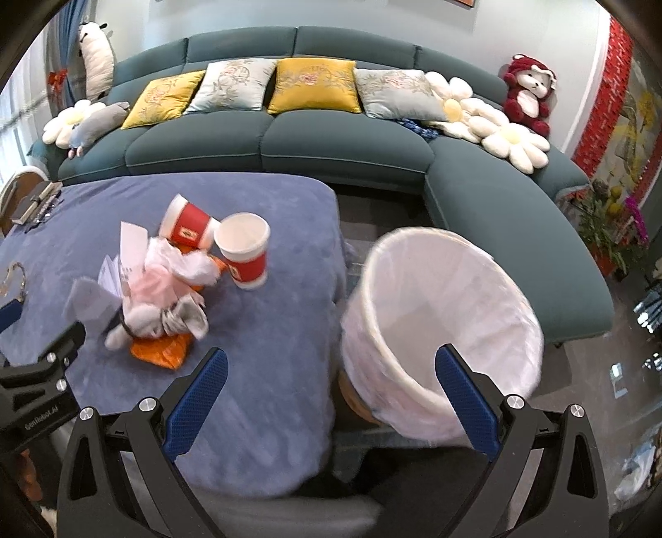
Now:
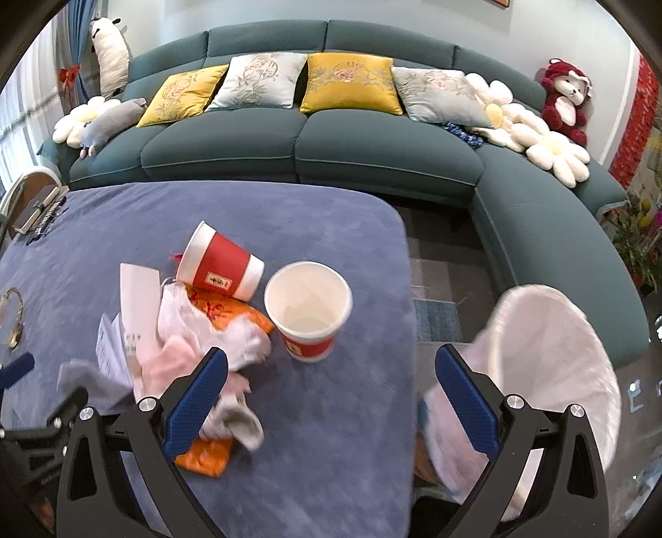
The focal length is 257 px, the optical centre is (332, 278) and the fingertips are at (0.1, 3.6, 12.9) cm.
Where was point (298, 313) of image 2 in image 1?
[237, 245]
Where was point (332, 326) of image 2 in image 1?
[255, 245]
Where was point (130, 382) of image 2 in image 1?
[121, 296]
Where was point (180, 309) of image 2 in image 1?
[161, 249]
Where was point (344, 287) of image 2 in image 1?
[265, 224]
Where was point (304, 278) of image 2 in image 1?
[244, 225]
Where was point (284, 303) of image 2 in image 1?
[230, 242]
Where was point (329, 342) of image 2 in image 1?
[259, 267]
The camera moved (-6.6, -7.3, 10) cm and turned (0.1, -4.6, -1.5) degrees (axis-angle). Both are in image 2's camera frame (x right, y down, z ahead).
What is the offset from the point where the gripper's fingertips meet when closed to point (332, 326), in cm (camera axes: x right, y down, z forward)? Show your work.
Same point in image 1: (255, 245)
Lens distortion: small
Without the rotation = (255, 245) rotated by (-0.1, 4.6, 1.5) degrees = (278, 244)
Parallax in y = 244 - 326 = -82 px
Pixels from centre = 244 - 278 = -34 px
Depth = (focal length × move down - pixels from centre × move ahead) / parallax = (257 × (-7.3) - (-34) × 10) / (-82) = (-1876.1 - (-340)) / (-82) = -1536.1 / (-82) = 18.7 cm
Right of the camera = (x - centre x) × depth / focal length = (332 - 332) × 18.7 / 257 = 0.0 cm
Down from the camera = (y - centre y) × depth / focal length = (326 - 278) × 18.7 / 257 = 3.5 cm
Offset = (right, down, depth) - fingertips = (0.0, 3.5, 18.7) - (0.1, 3.6, 12.9) = (-0.1, -0.1, 5.8) cm
Would the fingertips close on that exact spot? no
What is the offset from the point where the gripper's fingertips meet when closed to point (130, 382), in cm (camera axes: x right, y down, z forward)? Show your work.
Same point in image 1: (121, 296)
Lens distortion: too large to triangulate
Depth by eye ≈ 15.7 cm
Right of the camera ≈ -17.6 cm
Down from the camera ≈ 9.0 cm
Offset = (right, down, depth) - fingertips = (-17.6, 9.0, 15.7) - (0.1, 3.6, 12.9) = (-17.7, 5.4, 2.8) cm
Would the fingertips close on that exact spot? no
